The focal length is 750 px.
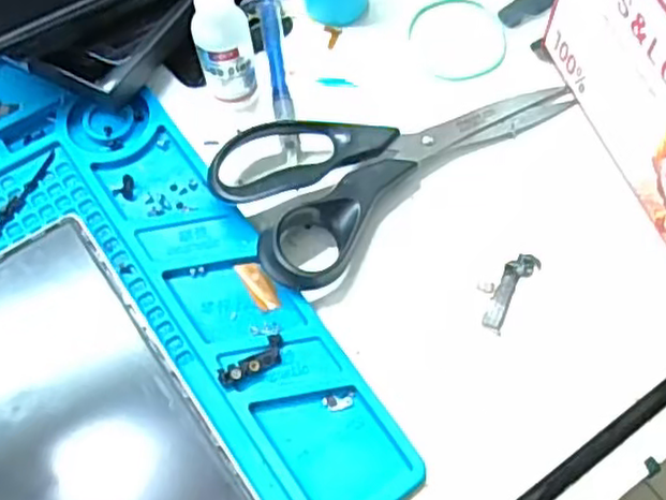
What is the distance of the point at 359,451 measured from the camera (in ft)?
0.98

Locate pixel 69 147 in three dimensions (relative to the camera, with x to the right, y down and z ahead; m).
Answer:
(-0.126, -0.049, 0.363)

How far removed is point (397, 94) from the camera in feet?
1.23

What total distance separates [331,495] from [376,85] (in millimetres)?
200

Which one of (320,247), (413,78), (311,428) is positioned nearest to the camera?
(311,428)

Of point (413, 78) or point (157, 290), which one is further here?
point (413, 78)

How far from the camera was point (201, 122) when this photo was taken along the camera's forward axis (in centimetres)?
37.1

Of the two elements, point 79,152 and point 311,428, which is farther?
point 79,152

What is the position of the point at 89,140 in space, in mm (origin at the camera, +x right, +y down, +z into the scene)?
(-117, -53, 364)

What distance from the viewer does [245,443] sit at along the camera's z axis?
0.30 m

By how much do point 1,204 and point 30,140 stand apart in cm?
3.5

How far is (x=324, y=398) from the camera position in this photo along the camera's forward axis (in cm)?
30.8

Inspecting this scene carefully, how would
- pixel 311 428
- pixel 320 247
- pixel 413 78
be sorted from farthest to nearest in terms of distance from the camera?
pixel 413 78 > pixel 320 247 > pixel 311 428

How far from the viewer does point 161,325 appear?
1.064 ft

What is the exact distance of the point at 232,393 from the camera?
0.31m

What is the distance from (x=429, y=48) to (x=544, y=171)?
88 mm

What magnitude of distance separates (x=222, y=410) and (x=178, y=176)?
4.54 inches

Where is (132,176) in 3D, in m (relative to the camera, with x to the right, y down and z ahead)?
(-0.094, -0.035, 0.356)

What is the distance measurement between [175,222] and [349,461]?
0.436ft

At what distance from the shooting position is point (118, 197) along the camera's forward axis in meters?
0.35

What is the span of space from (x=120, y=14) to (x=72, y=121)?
56 millimetres

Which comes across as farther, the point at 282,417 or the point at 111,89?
the point at 111,89

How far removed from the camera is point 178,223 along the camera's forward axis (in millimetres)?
344
